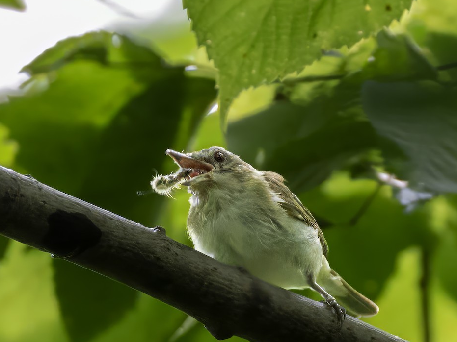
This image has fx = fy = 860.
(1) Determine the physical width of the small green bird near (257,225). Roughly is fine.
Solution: 43 millimetres
